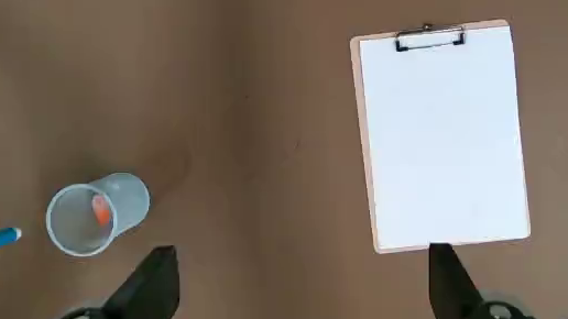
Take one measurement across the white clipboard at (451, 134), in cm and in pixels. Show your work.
Real span ≈ 22.4 cm
Endpoints: (361, 144), (520, 128)
Span in pixels = sqrt((520 - 361)^2 + (144 - 128)^2) = 160 px
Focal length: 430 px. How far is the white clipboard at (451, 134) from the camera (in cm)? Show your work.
Distance from the camera = focal length * real span / span in pixels = 430 * 22.4 / 160 = 60.2 cm
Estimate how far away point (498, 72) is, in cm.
59.6
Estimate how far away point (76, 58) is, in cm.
61.8
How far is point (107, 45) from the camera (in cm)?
61.6
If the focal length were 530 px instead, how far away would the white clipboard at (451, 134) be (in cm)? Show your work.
Distance from the camera = focal length * real span / span in pixels = 530 * 22.4 / 160 = 74.2 cm
